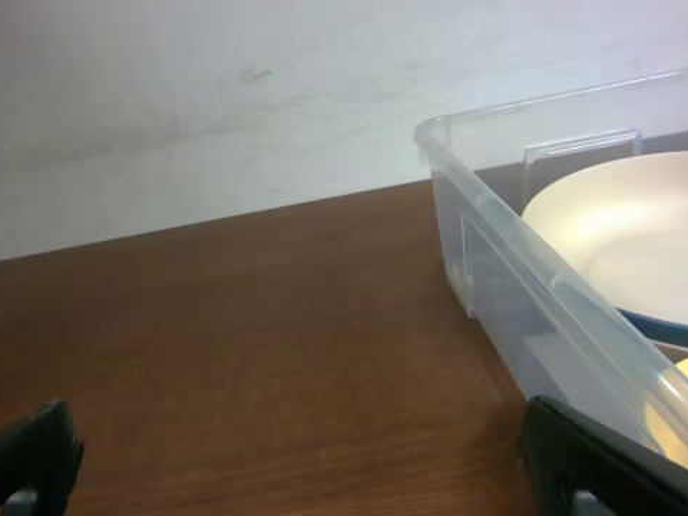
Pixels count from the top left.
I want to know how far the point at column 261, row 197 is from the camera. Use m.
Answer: 0.621
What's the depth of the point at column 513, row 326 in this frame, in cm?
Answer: 29.2
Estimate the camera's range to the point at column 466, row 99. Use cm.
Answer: 59.2
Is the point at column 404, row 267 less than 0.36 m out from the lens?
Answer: no
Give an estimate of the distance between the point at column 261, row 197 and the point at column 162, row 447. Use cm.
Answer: 38.0
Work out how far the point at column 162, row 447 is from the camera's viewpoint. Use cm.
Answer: 30.5
